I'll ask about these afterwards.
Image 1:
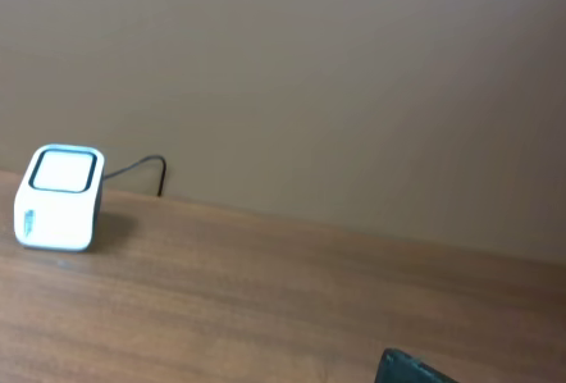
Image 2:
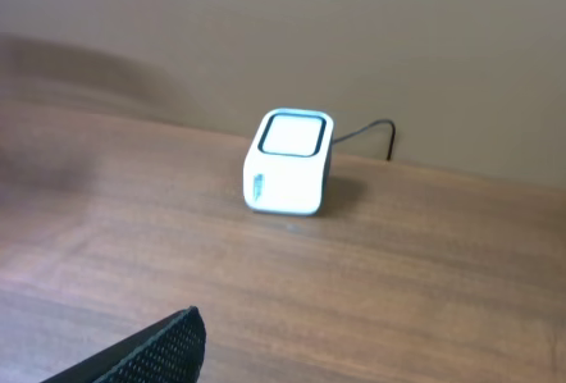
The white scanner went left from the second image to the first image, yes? yes
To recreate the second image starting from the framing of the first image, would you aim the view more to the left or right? left
